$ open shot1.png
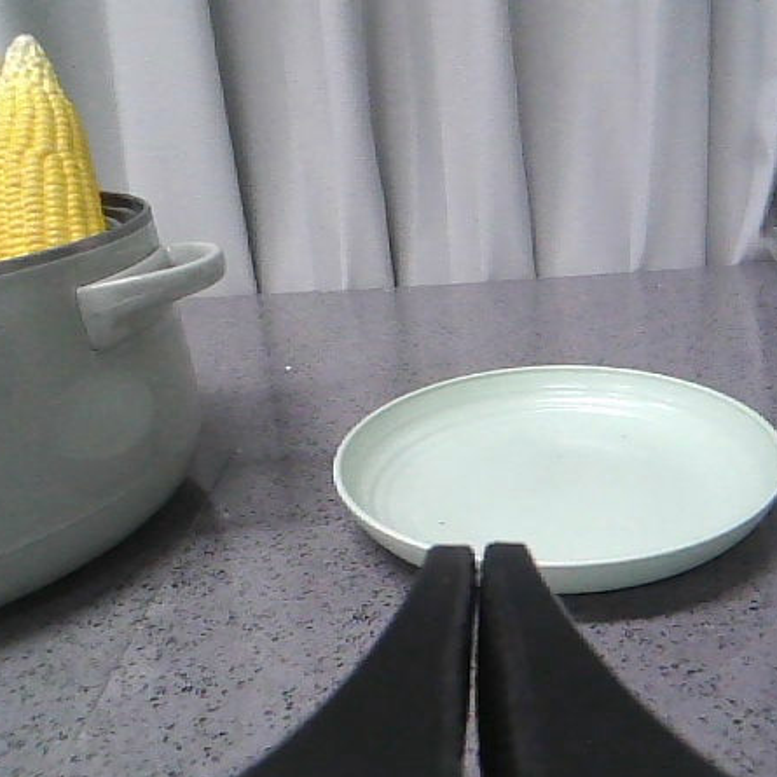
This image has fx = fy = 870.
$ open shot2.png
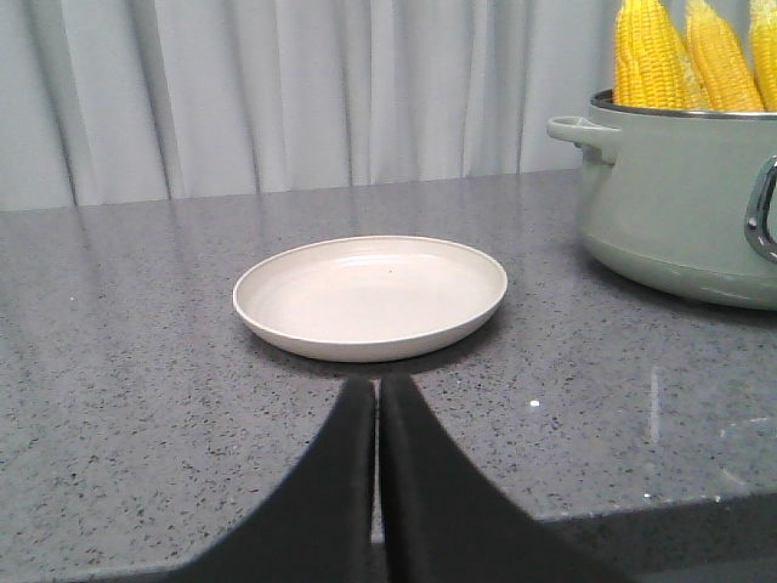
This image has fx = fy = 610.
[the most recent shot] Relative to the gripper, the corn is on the right.
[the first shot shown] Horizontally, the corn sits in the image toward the left.
